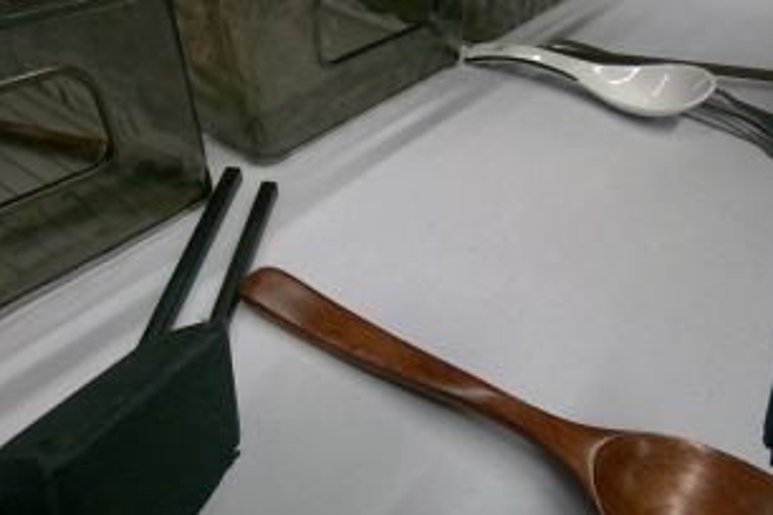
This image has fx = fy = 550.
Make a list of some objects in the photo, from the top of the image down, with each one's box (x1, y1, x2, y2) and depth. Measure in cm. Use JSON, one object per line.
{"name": "transparent gray plastic bin", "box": [177, 0, 460, 162], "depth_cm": 20.3}
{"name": "white spoon", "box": [465, 43, 715, 116], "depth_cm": 27.7}
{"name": "black chopstick", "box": [139, 167, 243, 343], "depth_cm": 21.2}
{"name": "black chopstick", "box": [210, 182, 278, 321], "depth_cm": 20.5}

